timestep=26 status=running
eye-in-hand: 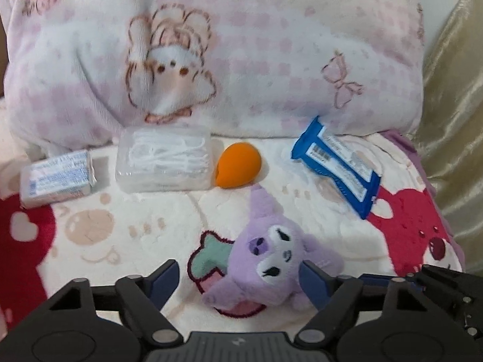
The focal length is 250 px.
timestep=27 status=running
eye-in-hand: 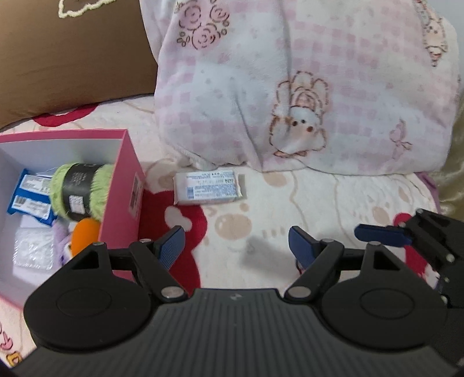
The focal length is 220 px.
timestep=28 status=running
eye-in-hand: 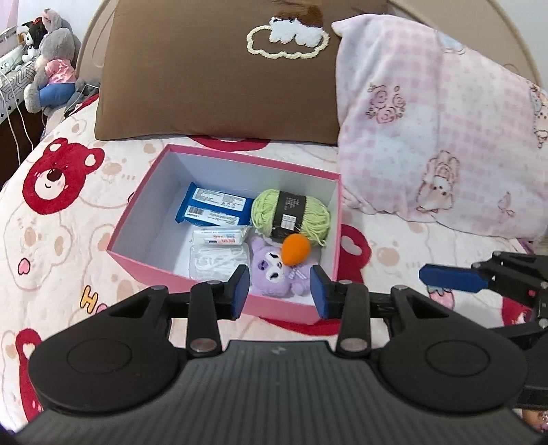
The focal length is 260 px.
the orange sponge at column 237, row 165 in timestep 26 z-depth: 23.3 centimetres.
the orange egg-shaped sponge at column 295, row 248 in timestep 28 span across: 4.2 centimetres.
